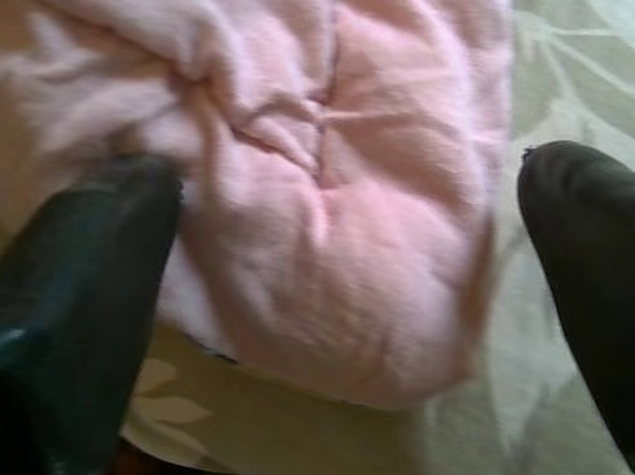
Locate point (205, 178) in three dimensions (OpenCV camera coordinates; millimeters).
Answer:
(-20, -11, 95)

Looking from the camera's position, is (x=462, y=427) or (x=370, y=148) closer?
(x=370, y=148)

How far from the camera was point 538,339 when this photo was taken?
122 mm

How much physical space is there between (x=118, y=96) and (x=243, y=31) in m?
0.026

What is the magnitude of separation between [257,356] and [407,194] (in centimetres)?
4.4

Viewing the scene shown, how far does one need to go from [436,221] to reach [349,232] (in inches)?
0.73

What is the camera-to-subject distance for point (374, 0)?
0.370ft

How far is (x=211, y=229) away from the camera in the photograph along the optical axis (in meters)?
0.096

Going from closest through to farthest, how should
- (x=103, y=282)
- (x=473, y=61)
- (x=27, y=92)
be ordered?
(x=103, y=282), (x=27, y=92), (x=473, y=61)

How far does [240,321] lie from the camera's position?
10.2cm

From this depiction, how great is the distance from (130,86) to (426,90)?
2.37 inches

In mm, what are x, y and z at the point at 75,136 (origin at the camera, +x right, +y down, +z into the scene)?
(-41, -17, 89)

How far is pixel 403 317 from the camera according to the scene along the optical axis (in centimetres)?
9.7

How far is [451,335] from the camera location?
0.100m

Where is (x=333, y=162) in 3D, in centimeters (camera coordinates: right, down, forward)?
(0.3, -1.5, 10.5)

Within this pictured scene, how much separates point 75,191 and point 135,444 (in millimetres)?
109

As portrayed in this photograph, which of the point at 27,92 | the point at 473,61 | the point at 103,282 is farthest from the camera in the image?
the point at 473,61

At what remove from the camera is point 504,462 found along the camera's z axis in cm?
12.9

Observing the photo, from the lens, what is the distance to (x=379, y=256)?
9.7 cm

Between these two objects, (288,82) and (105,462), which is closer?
(105,462)

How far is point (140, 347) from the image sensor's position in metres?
0.081

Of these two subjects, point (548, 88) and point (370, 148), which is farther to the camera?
point (548, 88)
